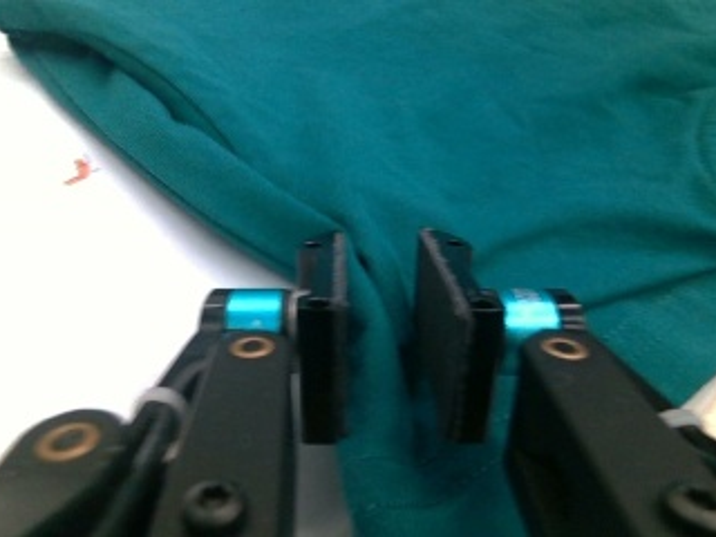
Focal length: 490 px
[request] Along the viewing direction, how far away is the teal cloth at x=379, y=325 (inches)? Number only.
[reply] 3.6
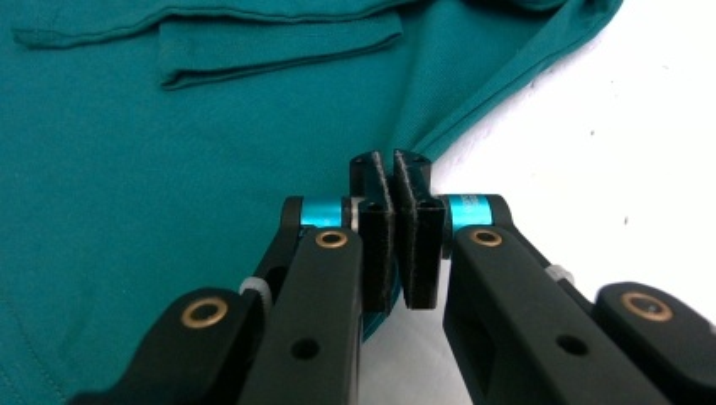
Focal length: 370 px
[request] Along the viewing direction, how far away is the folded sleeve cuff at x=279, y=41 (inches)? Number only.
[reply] 6.4
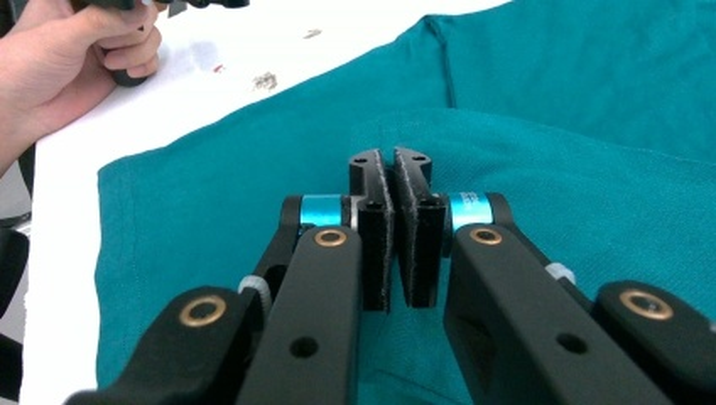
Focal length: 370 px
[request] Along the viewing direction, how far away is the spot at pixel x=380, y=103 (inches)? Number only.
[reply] 8.8
